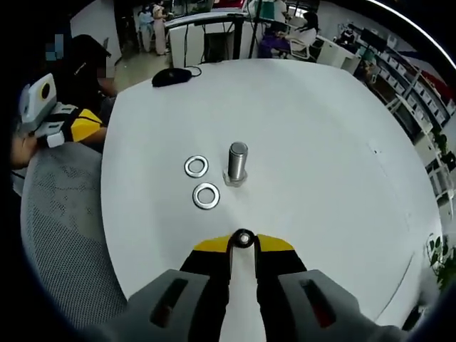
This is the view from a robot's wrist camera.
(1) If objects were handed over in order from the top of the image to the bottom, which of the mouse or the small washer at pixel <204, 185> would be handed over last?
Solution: the small washer
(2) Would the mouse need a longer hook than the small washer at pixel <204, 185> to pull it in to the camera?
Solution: yes
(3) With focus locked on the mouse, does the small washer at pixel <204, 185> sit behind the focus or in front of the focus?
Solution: in front of the focus
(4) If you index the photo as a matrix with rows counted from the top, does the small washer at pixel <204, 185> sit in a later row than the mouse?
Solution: yes
